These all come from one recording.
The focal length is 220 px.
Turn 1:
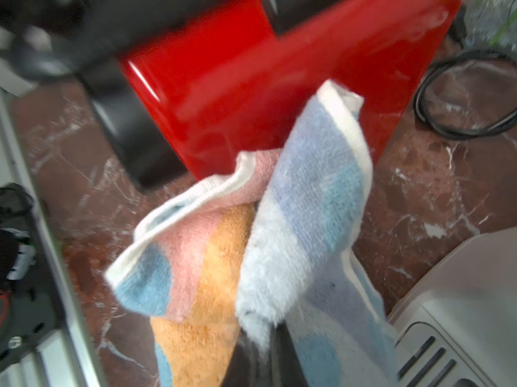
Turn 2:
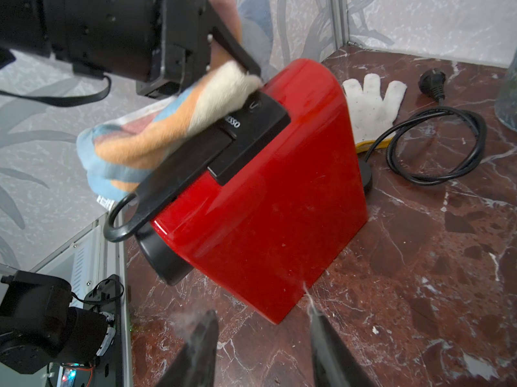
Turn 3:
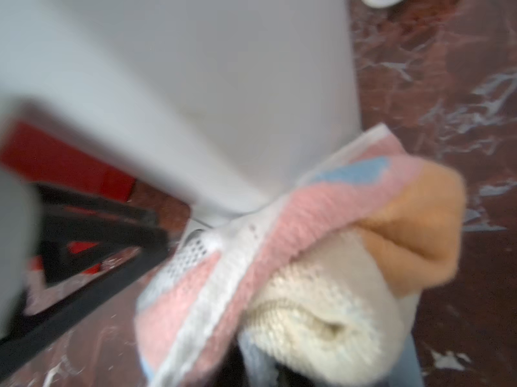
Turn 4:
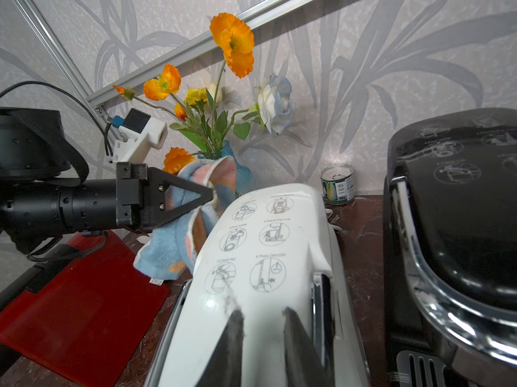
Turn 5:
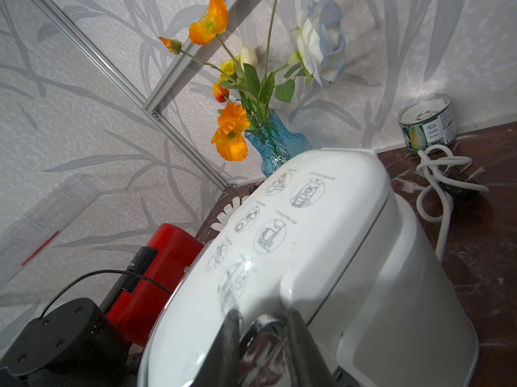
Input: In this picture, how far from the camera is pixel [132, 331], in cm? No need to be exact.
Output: 34
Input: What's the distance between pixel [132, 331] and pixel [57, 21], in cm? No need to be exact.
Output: 81
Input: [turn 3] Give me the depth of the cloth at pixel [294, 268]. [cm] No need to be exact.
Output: 6
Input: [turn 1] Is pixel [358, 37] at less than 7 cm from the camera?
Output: nope
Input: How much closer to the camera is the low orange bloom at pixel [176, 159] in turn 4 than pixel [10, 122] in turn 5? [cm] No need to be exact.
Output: 25
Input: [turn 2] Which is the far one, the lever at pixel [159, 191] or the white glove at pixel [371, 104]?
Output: white glove
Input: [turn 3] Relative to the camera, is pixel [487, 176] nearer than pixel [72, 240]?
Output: nope
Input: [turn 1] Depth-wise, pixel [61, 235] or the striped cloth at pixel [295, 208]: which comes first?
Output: striped cloth at pixel [295, 208]
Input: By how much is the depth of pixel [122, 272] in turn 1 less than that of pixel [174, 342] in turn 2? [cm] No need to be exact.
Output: 22
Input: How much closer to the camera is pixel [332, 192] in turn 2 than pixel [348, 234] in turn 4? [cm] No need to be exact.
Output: 22
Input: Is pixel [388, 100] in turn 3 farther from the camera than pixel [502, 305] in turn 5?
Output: nope
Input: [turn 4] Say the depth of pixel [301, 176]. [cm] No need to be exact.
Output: 60
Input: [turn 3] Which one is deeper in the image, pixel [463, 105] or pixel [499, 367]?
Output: pixel [463, 105]
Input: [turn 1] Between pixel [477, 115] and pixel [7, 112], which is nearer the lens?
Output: pixel [477, 115]
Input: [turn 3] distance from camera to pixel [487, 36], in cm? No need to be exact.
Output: 15
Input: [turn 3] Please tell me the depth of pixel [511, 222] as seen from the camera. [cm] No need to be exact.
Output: 12
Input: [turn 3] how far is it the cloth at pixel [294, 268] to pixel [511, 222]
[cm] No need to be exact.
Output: 14
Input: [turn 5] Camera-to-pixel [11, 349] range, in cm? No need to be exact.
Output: 17
